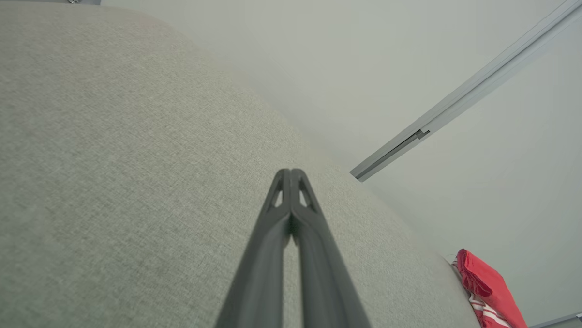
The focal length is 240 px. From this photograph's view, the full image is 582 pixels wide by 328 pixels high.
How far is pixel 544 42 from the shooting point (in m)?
0.52

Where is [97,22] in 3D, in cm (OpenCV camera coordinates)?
(-23.5, -17.2, 27.7)

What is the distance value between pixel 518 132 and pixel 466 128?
13.8cm

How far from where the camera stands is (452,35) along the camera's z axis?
1.835 feet

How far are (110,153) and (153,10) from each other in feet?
2.47

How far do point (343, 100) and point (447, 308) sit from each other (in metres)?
0.54

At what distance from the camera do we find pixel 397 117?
68.7cm

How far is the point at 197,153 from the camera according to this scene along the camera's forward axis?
23.4 cm

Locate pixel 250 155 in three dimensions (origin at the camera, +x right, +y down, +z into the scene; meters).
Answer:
(-0.048, -0.010, 0.286)

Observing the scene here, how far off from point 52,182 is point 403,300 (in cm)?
36.6

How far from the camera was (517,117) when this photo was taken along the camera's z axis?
61.1 centimetres

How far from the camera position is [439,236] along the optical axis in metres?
0.85

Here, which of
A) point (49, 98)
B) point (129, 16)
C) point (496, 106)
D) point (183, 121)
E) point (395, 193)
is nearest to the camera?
point (49, 98)

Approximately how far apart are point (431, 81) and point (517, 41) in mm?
206

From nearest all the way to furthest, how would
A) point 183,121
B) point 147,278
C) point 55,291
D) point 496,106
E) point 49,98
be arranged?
point 55,291 → point 147,278 → point 49,98 → point 183,121 → point 496,106

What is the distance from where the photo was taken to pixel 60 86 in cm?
18.8

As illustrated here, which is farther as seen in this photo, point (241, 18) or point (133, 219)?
point (241, 18)

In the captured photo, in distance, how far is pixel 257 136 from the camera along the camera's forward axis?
0.33 m

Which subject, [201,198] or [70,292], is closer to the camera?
[70,292]

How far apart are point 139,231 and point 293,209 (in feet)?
0.44

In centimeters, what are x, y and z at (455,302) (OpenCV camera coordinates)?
(28.6, 24.0, 39.7)

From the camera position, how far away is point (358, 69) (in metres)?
0.65

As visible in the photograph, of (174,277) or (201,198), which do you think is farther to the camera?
(201,198)
